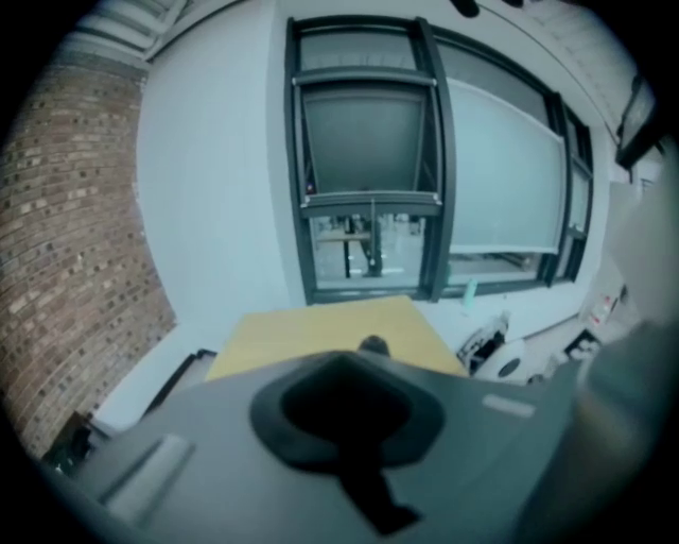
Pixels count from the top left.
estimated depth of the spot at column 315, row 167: 98.9 cm
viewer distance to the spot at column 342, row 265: 127.5 cm
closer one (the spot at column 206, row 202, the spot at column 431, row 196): the spot at column 206, row 202
